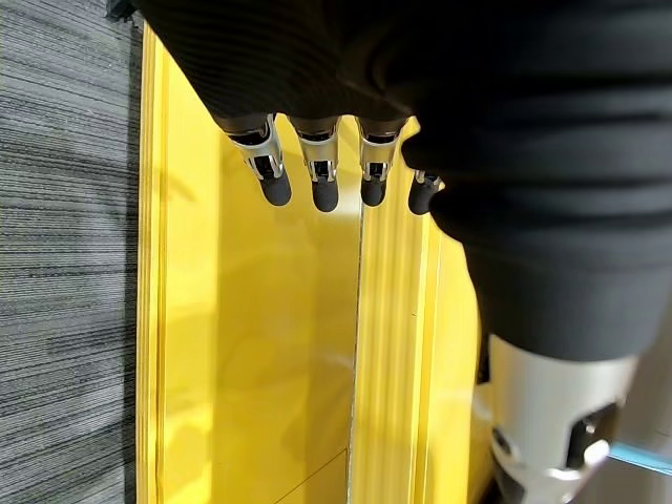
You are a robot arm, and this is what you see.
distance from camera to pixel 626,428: 68.5 cm.
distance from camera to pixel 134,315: 57.3 cm.
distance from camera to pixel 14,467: 45.4 cm.
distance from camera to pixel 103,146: 52.9 cm.
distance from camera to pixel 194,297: 44.8 cm.
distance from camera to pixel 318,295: 65.7 cm.
